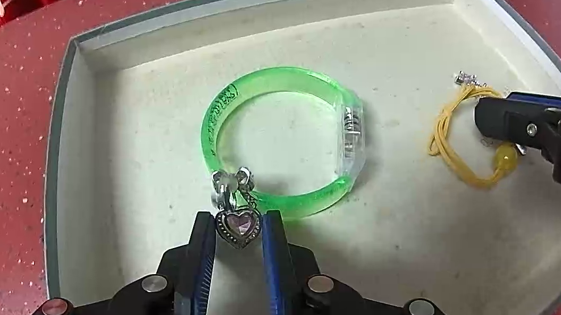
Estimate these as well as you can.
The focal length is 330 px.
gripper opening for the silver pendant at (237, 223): 0.014 m
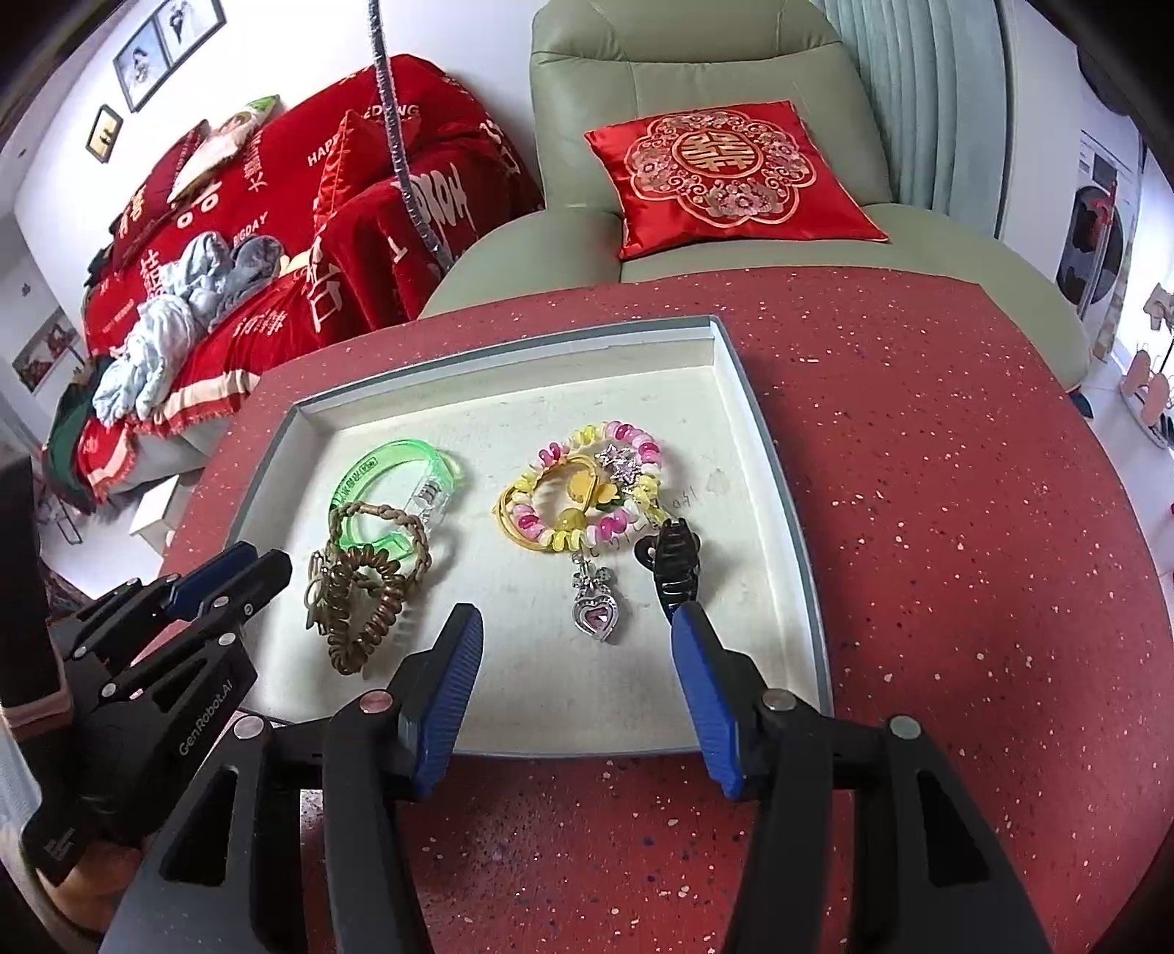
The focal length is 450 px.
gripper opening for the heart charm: 0.019 m
